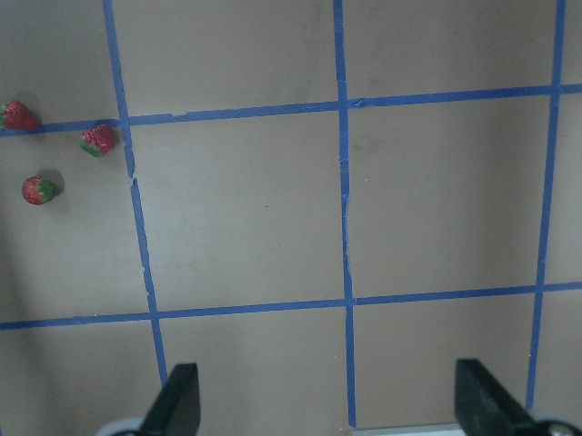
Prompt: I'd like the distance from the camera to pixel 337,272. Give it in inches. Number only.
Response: 20

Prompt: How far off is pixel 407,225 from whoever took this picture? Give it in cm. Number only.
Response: 50

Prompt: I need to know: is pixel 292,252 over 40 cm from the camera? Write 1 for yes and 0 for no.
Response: 1

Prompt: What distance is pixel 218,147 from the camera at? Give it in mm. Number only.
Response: 477

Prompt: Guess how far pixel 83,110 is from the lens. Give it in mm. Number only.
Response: 466

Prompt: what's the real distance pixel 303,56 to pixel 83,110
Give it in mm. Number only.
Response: 249

